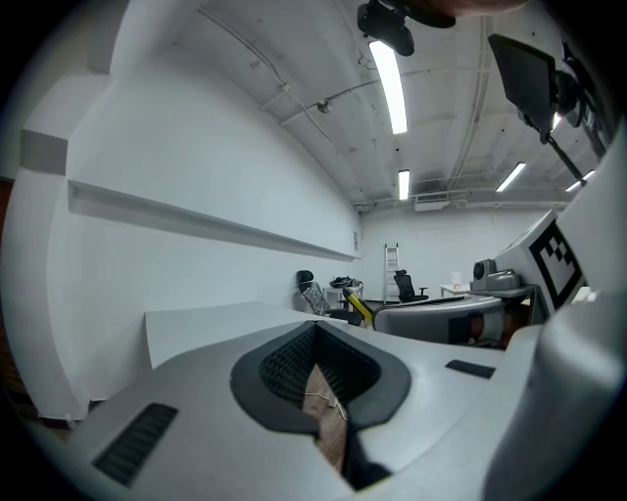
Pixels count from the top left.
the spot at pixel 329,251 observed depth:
283.5 cm.
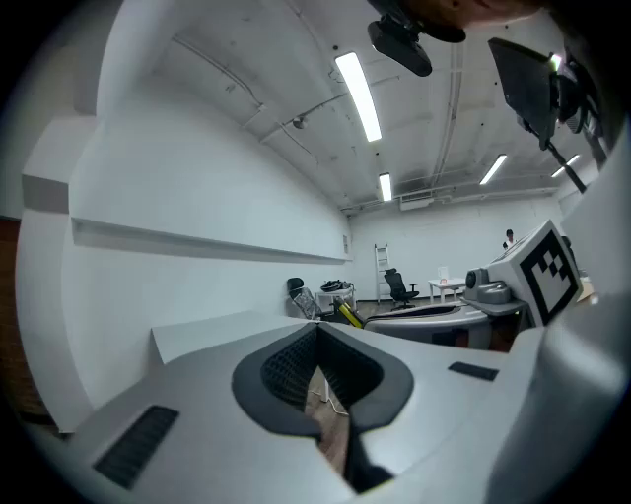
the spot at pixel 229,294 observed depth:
131.6 cm.
